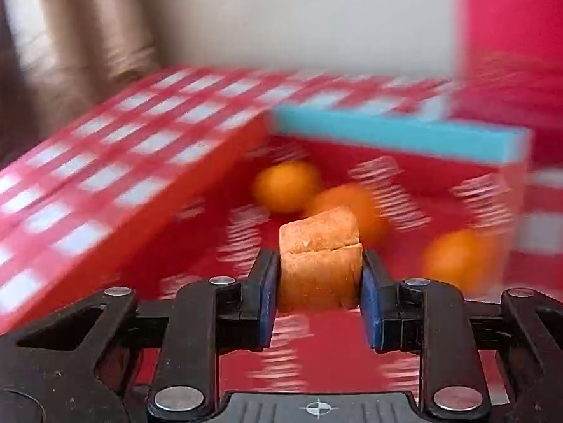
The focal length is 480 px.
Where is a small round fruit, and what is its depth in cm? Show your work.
Position in the image: (282, 188)
Opposite edges: (254, 197), (320, 180)
Apparent size = √((320 - 254)² + (197 - 180)²) = 68 px
Actual size ≈ 4.3 cm
Depth = focal length · actual size / apparent size = 480 · 4.3 / 68 = 30.4 cm
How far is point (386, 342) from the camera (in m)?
0.096
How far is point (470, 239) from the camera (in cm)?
22.2
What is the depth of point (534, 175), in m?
0.303
